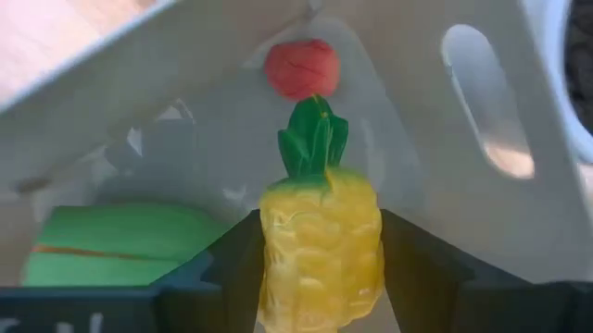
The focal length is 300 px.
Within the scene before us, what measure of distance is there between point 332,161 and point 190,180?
85 mm

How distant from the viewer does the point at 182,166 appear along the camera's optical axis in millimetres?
150

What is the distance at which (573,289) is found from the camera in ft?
0.126

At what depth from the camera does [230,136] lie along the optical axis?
150mm

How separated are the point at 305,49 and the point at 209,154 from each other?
0.068 m

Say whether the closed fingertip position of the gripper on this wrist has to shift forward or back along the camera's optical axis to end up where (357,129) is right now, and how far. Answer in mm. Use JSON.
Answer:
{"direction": "forward", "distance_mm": 48}

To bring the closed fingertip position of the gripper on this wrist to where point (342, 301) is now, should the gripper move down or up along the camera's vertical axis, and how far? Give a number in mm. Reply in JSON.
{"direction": "down", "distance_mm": 20}

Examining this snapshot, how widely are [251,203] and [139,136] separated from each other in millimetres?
64

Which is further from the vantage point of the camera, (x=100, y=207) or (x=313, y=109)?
(x=100, y=207)

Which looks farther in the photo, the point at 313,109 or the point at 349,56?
the point at 349,56

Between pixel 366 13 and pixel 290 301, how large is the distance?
137 millimetres

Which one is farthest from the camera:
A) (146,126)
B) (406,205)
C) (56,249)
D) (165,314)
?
(406,205)

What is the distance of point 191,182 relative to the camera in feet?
0.499

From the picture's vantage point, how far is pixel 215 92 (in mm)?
145

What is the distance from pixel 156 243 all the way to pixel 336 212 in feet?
0.258

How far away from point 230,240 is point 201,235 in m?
0.055

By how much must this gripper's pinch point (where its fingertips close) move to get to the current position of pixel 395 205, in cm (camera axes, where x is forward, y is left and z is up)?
(6.0, -4.7, -0.3)

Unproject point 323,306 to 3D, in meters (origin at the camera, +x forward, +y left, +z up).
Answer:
(0.085, -0.008, -0.039)

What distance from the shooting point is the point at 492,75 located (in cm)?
15.8

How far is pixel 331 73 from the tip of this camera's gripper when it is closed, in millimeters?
67

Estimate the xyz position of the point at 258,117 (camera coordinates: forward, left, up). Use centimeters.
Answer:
(15.0, 1.8, 2.5)

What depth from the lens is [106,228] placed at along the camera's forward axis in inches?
4.76

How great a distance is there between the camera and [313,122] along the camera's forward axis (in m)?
0.098

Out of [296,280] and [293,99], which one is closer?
[296,280]

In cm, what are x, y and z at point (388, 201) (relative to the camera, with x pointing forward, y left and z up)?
(16.8, -5.3, -1.8)

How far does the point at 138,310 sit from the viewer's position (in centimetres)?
3.4

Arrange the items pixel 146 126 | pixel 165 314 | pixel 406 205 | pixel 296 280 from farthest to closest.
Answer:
1. pixel 406 205
2. pixel 146 126
3. pixel 296 280
4. pixel 165 314
